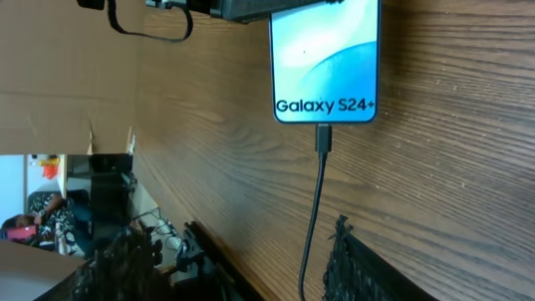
In the gripper's own coordinates, how far up or down is the phone at pixel (x=325, y=35) from its approach axis in inches? Use signs: + is up.
1.5
distance camera the phone at pixel (x=325, y=35)
Measure in inches.
8.6
Left/right offset of the phone at pixel (x=325, y=35) with respect to the end effector in inches? Count left as positive.
-2.1
